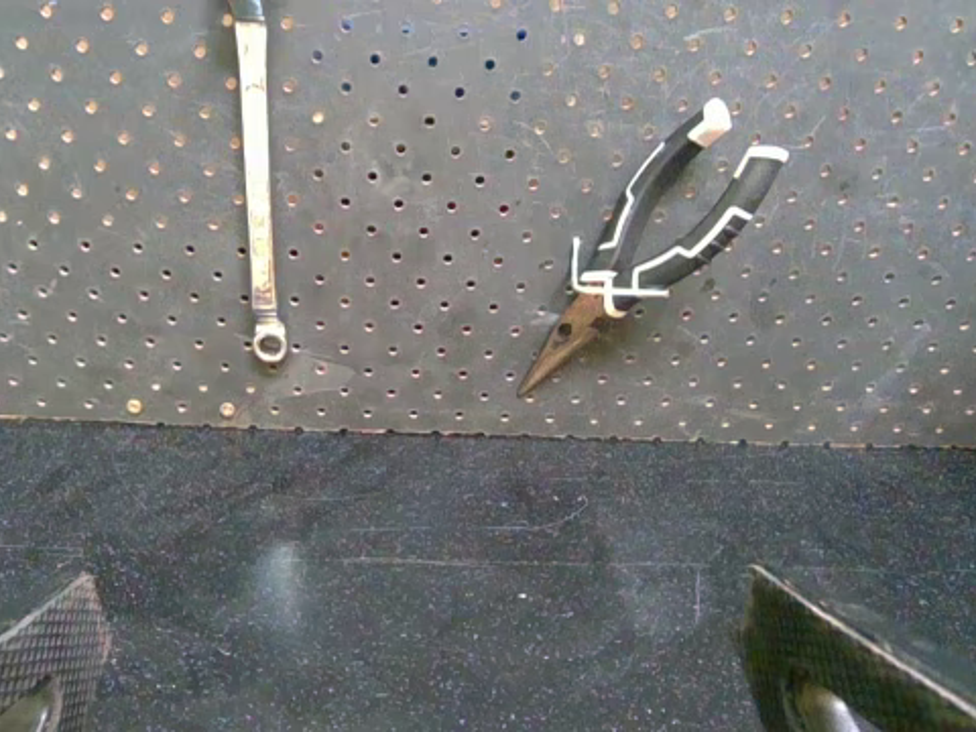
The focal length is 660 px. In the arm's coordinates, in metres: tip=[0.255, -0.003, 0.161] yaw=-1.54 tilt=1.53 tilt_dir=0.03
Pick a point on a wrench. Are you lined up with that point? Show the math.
Wrench: at (257, 184)
Spot straight below the gripper: below the picture
Error right in the picture ≈ -0.087 m
Error up in the picture ≈ 0.244 m
Picture right, in the arm's axes = (cos(yaw), sin(yaw)) = (cos(-1.54), sin(-1.54)) = (0.031, -1.000)
Picture up, in the arm's axes = (-sin(yaw), cos(yaw)) = (1.000, 0.031)
Move = error right × picture right + error up × picture up = -0.087 × (0.031, -1.000) + 0.244 × (1.000, 0.031) = (0.241, 0.095) m
New position = tip + move = (0.255, -0.003) + (0.241, 0.095) = (0.496, 0.092) m
Distance to move = √(0.241² + 0.095²) = 0.259 m
Lined up (within 0.02 m)? 0.259 ≥ 0.02, so no
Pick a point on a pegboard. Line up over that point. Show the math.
Pegboard: at (11, 242)
Spot straight below the gripper: below the picture
Error right in the picture ≈ -0.212 m
Error up in the picture ≈ 0.238 m
Picture right, in the arm's axes = (cos(yaw), sin(yaw)) = (cos(-1.54), sin(-1.54)) = (0.031, -1.000)
Picture up, in the arm's axes = (-sin(yaw), cos(yaw)) = (1.000, 0.031)
Move = error right × picture right + error up × picture up = -0.212 × (0.031, -1.000) + 0.238 × (1.000, 0.031) = (0.231, 0.219) m
New position = tip + move = (0.255, -0.003) + (0.231, 0.219) = (0.486, 0.216) m
Distance to move = √(0.231² + 0.219²) = 0.318 m
Already lined up (within 0.02 m)? 0.318 ≥ 0.02, so no
